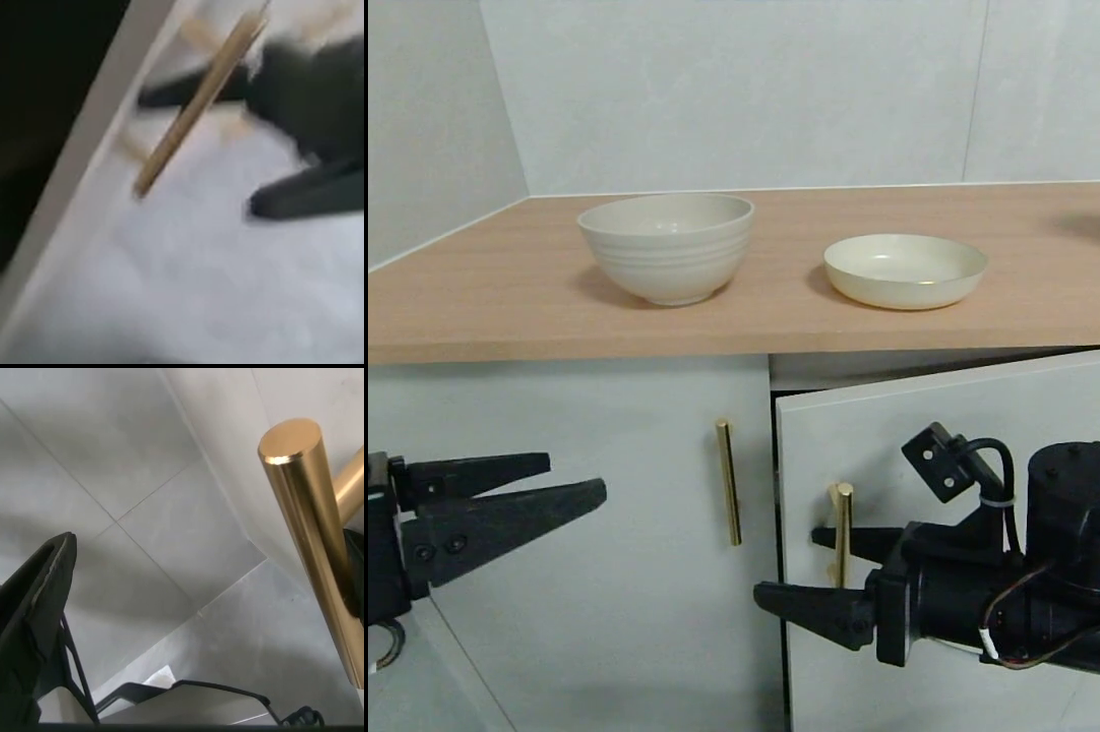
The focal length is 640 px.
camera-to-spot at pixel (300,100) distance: 13 in.
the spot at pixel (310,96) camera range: 13 in.
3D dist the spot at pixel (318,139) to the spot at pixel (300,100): 1 in.
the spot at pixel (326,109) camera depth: 13 in.
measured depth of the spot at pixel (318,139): 13 in.
